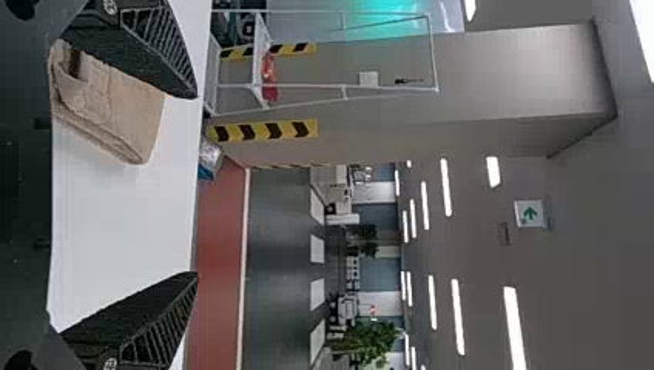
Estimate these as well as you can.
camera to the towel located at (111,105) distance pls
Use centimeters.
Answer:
35.1cm
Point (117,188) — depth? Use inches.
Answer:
16.5in
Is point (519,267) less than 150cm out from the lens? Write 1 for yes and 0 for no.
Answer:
0
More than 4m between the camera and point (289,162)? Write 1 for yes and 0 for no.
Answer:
0
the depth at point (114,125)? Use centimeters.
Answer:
35.5cm
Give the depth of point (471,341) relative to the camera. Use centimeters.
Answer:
525.9cm
